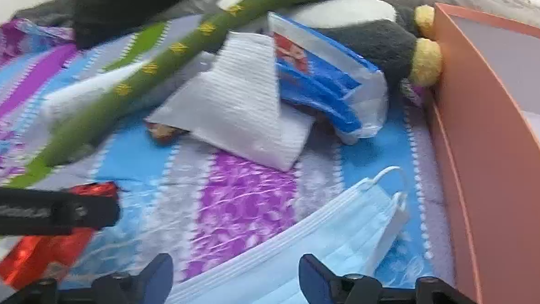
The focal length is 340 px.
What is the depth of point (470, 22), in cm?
28.6
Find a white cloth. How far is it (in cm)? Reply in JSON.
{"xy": [231, 108], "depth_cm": 29.1}
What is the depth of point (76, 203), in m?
0.16
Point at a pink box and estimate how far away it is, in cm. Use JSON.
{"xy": [514, 81], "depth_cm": 30.5}
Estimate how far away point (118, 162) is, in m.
0.33
